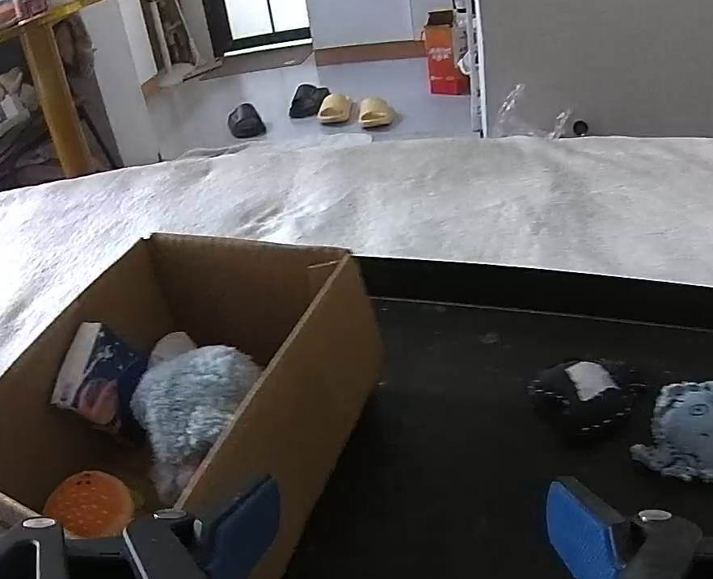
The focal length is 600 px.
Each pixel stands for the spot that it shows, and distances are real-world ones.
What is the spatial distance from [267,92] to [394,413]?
2227 millimetres

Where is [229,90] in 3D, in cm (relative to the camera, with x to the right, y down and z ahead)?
(-56.3, -87.4, 250.0)

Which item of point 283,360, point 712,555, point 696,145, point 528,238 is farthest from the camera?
point 696,145

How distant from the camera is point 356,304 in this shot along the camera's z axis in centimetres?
29.4

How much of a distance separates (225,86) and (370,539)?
259.6 centimetres

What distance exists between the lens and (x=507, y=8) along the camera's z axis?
128.1cm

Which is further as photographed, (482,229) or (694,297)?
(482,229)

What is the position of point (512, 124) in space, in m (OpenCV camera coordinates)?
(0.363, -0.399, 1.371)

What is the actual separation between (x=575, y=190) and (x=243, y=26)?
288.5 cm

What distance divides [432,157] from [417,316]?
0.862 ft

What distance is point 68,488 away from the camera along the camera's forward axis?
0.263 m

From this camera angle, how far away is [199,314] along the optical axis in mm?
360

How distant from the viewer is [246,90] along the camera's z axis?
2.434 m

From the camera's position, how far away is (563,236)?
45.3 centimetres

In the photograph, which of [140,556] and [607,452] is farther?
[607,452]

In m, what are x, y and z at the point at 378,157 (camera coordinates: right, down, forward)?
(0.022, -0.138, 0.619)

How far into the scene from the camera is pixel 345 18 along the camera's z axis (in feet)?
7.936

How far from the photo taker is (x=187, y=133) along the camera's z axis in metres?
2.124

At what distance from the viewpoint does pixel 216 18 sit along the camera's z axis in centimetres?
289.8

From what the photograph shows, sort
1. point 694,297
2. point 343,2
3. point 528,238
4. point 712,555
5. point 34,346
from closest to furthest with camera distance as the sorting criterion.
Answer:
point 712,555 → point 34,346 → point 694,297 → point 528,238 → point 343,2

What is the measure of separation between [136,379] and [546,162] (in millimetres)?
426

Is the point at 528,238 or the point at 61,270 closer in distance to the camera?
the point at 528,238

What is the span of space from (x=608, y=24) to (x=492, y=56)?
11.58 inches
